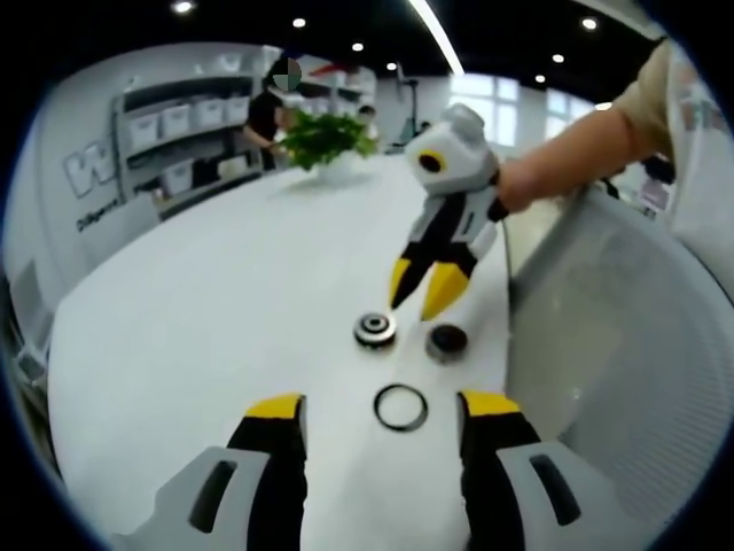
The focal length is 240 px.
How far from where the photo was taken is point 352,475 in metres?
0.139

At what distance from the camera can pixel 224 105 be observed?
1.422 metres

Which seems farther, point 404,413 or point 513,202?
point 513,202

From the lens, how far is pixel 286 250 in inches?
16.70

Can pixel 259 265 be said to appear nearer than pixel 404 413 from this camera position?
No

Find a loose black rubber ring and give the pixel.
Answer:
[400, 406]

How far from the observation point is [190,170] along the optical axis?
1558mm

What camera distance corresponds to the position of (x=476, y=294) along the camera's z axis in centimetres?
31.1

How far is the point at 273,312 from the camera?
28.8 cm

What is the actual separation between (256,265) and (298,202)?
36.8 cm

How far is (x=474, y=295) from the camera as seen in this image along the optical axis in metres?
0.310

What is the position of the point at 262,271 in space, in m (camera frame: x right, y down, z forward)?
(-0.188, -0.018, 0.370)

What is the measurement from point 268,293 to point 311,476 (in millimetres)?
250

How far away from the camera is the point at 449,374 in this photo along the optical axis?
0.214 metres

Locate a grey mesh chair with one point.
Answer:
(608, 343)

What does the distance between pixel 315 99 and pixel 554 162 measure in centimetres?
342.2

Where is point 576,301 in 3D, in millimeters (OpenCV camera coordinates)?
(227, 22, 208)

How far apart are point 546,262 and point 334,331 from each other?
0.978ft

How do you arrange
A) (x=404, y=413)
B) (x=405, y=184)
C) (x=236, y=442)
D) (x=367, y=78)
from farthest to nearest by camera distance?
(x=367, y=78) → (x=405, y=184) → (x=404, y=413) → (x=236, y=442)
